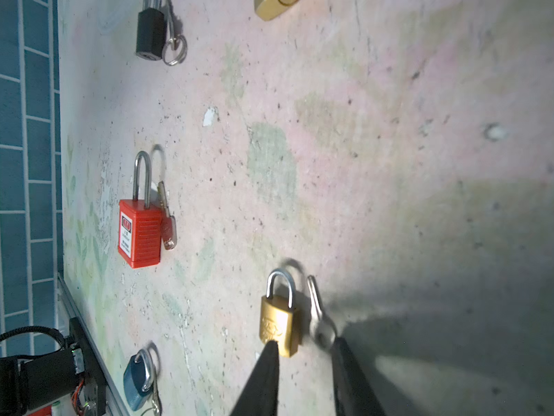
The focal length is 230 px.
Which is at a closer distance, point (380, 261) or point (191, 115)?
point (380, 261)

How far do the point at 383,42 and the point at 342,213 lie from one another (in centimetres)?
5.8

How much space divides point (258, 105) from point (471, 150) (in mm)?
96

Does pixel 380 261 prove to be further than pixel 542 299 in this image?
Yes

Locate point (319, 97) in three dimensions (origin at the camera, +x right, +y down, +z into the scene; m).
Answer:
(0.018, -0.043, 0.099)

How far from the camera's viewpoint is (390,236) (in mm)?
78

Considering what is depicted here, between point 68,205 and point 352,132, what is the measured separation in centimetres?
60.5

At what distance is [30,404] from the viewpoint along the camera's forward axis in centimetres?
34.8

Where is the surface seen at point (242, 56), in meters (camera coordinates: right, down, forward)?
(-0.018, -0.077, 0.134)

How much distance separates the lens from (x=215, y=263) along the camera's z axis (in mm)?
155

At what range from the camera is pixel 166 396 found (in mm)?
212

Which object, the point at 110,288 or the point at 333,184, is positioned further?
the point at 110,288

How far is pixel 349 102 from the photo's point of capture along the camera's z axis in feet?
0.293

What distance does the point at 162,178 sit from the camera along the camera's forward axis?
0.207 m

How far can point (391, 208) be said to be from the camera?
78 millimetres

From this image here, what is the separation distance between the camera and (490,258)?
2.33 inches

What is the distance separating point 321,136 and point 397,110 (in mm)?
31
